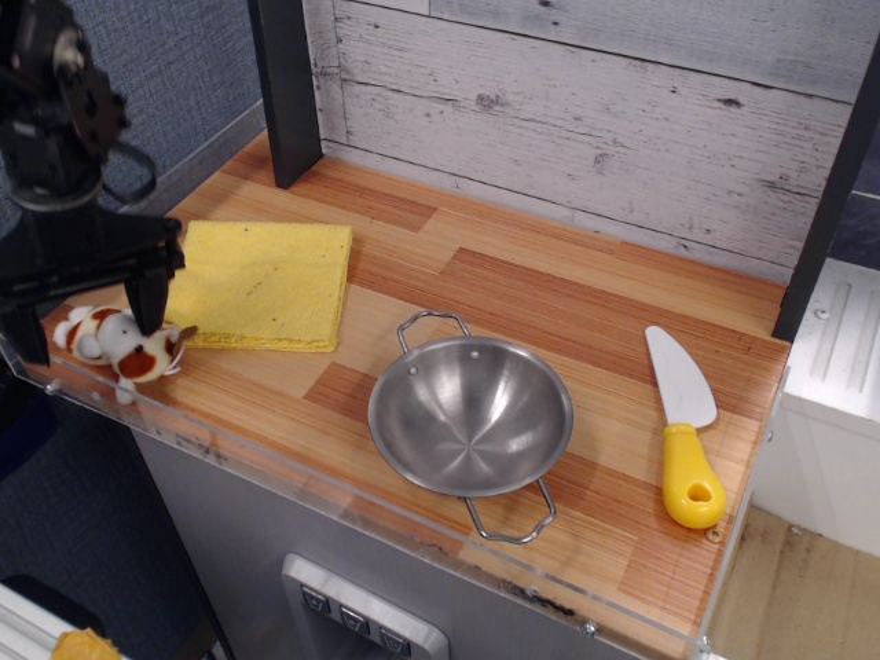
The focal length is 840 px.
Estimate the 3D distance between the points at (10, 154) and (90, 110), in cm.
3.7
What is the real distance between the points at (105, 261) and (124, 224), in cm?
2.2
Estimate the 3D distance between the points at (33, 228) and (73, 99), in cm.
7.5
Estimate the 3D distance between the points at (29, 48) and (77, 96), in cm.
3.3
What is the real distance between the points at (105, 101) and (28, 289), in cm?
10.7
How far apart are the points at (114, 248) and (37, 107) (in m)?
0.08
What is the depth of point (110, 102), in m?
0.35
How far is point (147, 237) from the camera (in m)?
0.41
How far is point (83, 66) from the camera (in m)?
0.32
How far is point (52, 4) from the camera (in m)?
0.30
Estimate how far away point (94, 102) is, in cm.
33.9
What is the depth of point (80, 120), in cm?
32.7
